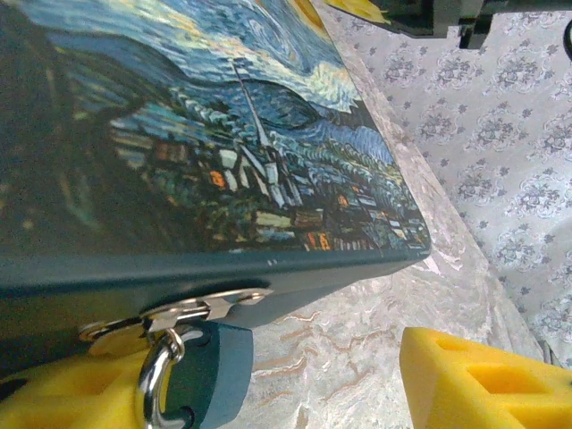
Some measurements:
From the camera's point of view, is pixel (403, 284) or the hasp near (192, 307) farther away? Format: JSON Answer: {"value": "pixel (403, 284)"}
Could you estimate how far pixel (265, 369) is from the camera (millimeters)? Format: JSON Answer: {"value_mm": 136}
How far apart, point to point, are the hasp near (192, 307) and pixel (265, 369) (millimeters)? Format: JSON Answer: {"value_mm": 84}
Do you think pixel (273, 325) or pixel (507, 316) is closer to the camera? Format: JSON Answer: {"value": "pixel (273, 325)"}
Please report how much more distance separates the camera from pixel (349, 33) than from pixel (336, 295). Answer in millimeters. Format: JSON Answer: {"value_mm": 408}
is pixel (332, 339) further away than 82 millimetres from cam
Format: JSON Answer: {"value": true}
